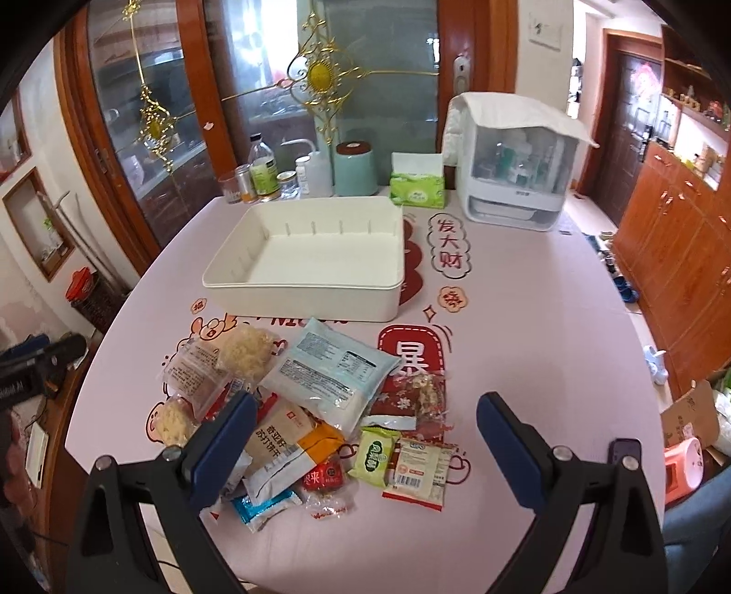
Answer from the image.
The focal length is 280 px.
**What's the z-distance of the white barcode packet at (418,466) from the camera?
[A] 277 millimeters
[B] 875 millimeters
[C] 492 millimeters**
[A]

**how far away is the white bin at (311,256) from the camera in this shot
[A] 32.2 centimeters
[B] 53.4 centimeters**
[B]

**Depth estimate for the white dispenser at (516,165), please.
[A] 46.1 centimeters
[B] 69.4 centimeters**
[A]

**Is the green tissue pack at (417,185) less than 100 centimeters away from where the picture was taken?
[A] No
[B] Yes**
[B]

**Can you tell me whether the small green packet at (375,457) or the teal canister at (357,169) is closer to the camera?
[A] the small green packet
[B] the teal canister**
[A]

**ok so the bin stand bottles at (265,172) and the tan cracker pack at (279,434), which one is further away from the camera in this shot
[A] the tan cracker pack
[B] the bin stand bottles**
[B]

